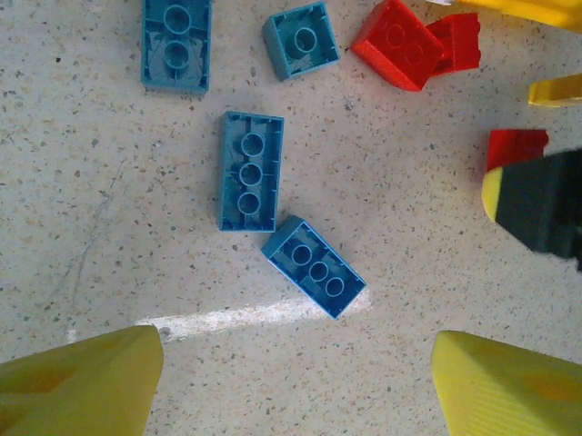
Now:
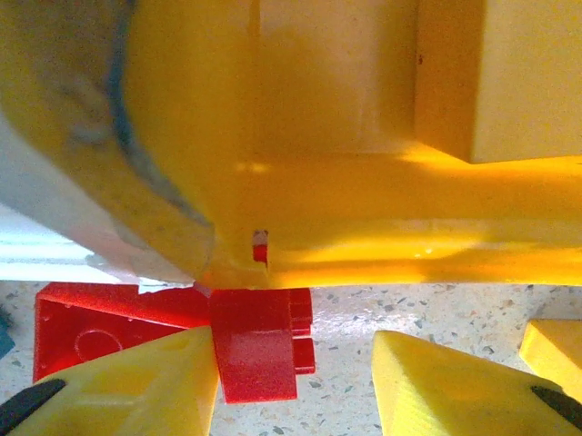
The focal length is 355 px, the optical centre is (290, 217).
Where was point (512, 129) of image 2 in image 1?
out of view
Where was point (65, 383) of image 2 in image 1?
on the gripper
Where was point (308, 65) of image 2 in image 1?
out of view
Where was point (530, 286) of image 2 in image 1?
[531, 65]
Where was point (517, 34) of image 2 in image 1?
out of view
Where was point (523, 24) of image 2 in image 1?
out of view
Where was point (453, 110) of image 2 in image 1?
out of view
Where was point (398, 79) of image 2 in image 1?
out of view
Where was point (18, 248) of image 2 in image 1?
out of view
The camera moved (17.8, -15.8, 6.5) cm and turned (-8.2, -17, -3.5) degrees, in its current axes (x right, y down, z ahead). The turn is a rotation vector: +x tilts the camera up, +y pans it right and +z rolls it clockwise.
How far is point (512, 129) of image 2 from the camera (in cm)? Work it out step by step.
Same point in image 1: out of view, so can't triangulate
Depth by eye ~ 6.6 cm
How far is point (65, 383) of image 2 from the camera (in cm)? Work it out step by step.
Same point in image 1: it moves with the camera, so can't triangulate
Depth by eye ~ 6.2 cm
